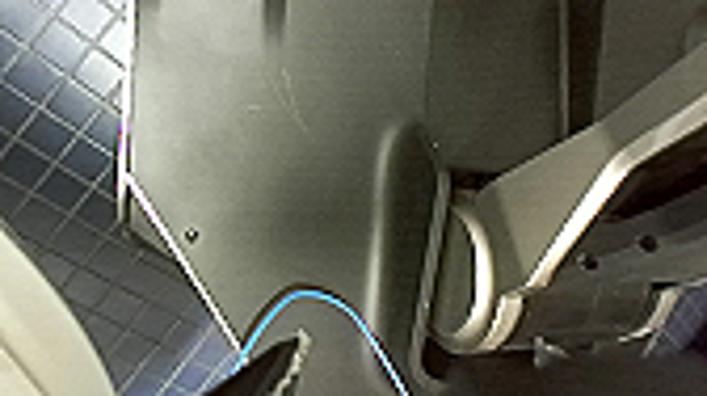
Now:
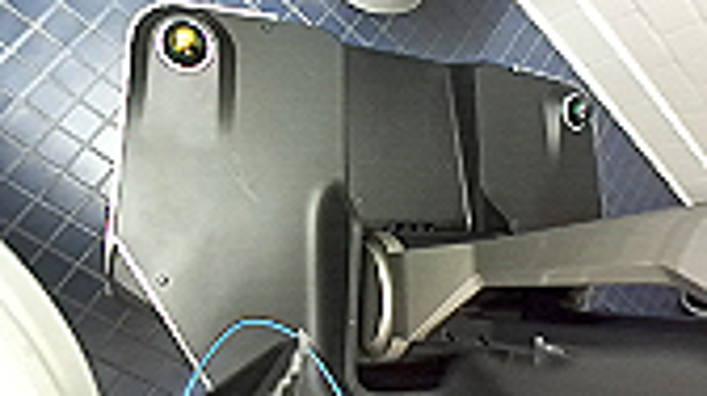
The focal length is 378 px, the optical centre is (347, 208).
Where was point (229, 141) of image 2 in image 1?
[278, 53]
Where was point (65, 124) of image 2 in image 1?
[65, 14]
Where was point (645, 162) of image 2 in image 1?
out of view
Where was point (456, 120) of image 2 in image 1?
[566, 45]
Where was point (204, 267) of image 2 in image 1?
[242, 221]
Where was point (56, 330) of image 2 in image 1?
[50, 318]
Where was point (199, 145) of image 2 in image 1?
[238, 54]
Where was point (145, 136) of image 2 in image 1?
[165, 39]
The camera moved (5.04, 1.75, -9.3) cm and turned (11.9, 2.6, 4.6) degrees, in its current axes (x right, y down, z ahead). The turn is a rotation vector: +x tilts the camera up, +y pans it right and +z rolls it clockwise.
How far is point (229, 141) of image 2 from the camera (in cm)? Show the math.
In image 1: (278, 53)
Lens distortion: small
With the camera's turn undone = (278, 53) rotated by (-11.9, -2.6, -4.6) degrees = (256, 144)
Disparity in x = 256 - 229 = 27 px
Pixels from centre = 256 - 347 = -91 px
Depth = (focal length * move right - pixels from centre * move ahead) / disparity = (378 * 5.04 - (-91) * (-9.3)) / 27 = (1905.12 - 846.3) / 27 = 1058.82 / 27 = 39.2 cm
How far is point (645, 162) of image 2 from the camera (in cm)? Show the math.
In image 1: out of view, so can't triangulate
Depth by eye: about 101.1 cm
